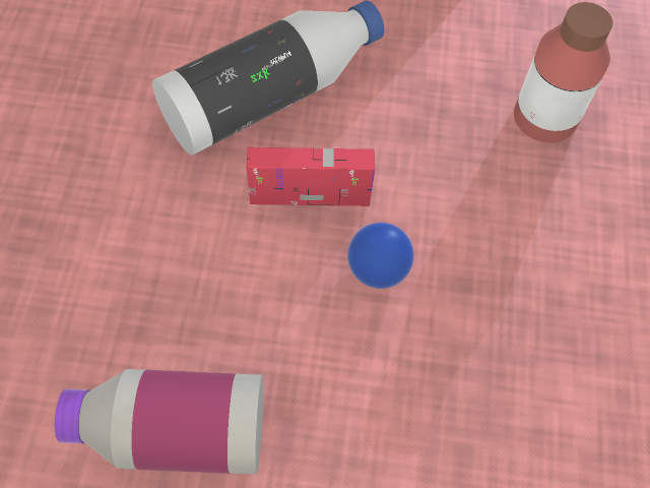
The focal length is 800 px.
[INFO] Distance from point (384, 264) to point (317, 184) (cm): 7.6
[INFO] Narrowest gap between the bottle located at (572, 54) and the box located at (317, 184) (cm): 12.5
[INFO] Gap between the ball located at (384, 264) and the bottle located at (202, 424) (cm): 9.0
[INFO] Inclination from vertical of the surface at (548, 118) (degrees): 0
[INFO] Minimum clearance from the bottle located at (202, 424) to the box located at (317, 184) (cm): 13.3
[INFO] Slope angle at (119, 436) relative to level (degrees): 36
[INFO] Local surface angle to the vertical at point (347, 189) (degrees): 0
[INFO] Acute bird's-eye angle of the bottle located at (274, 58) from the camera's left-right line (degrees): 34
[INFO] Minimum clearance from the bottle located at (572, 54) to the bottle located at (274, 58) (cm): 10.9
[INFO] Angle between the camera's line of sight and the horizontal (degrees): 62
